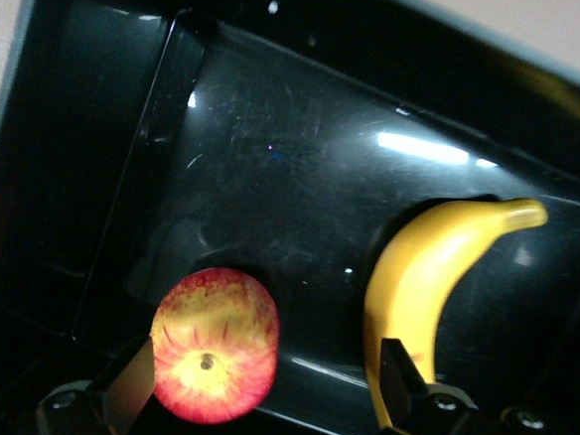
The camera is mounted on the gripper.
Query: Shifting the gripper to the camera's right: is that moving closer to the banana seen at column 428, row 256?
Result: Yes.
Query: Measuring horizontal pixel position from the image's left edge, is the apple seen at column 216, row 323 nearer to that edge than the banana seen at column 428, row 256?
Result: Yes.
